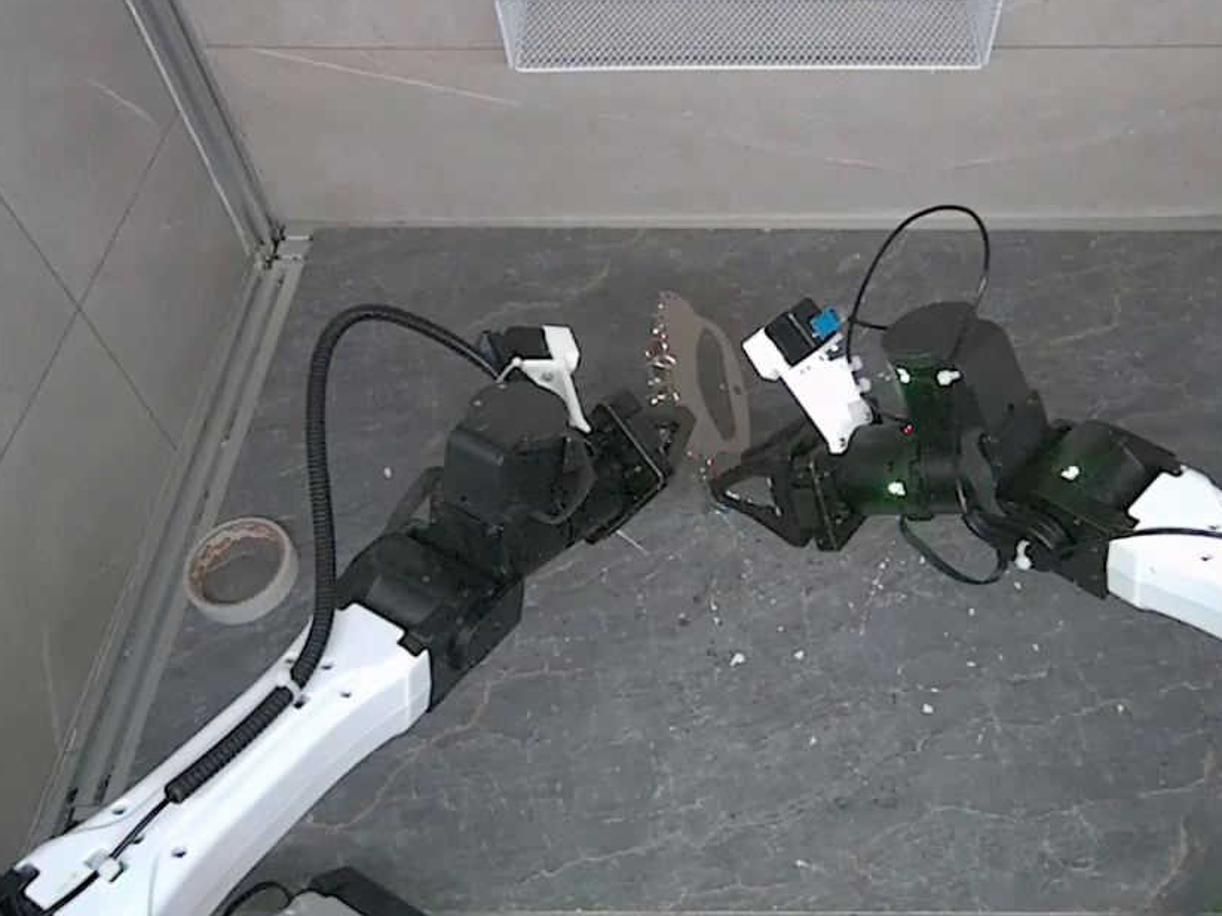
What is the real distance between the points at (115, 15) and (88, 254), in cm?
22.8
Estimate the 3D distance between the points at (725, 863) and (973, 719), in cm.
22.8
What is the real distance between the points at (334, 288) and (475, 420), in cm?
67.1
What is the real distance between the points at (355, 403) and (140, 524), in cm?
22.9
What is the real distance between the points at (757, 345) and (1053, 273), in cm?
61.4
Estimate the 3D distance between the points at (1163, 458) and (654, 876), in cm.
50.7
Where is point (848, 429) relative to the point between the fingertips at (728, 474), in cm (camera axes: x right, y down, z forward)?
7.6, -3.8, -6.9
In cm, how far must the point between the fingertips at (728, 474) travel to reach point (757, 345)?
11.5
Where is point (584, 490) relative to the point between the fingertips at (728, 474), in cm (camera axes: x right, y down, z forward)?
-8.2, -0.8, -12.5
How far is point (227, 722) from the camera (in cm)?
49.1
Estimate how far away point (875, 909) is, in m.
0.795
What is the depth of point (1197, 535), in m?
0.527
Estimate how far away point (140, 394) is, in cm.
102.6
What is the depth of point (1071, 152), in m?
1.189
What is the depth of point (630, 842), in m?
0.825
